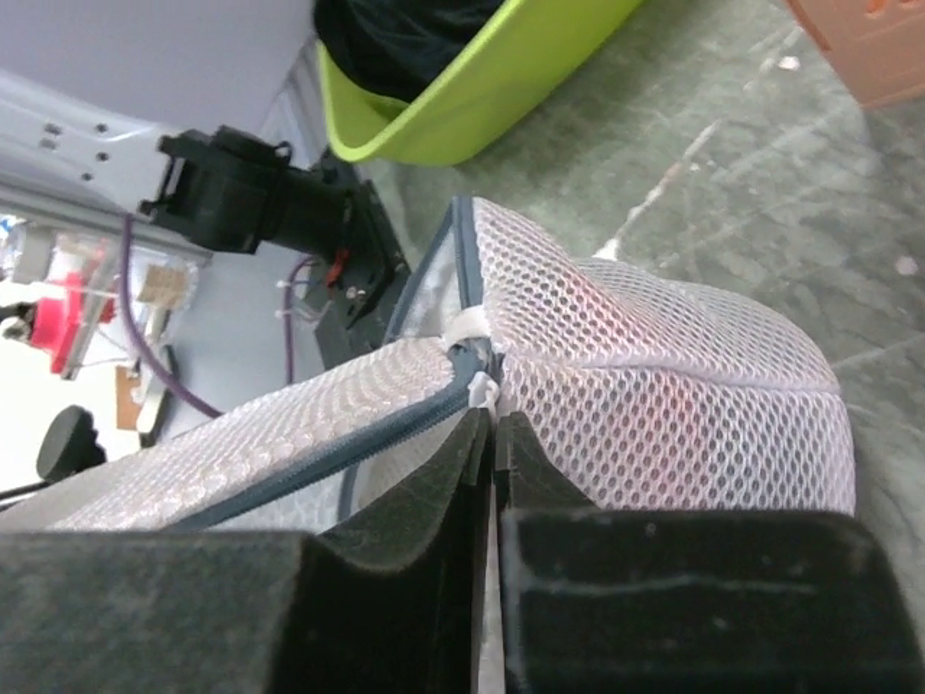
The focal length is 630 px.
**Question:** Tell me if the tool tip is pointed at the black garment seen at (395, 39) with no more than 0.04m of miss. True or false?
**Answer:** false

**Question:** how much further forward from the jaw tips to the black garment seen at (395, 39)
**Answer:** 0.323m

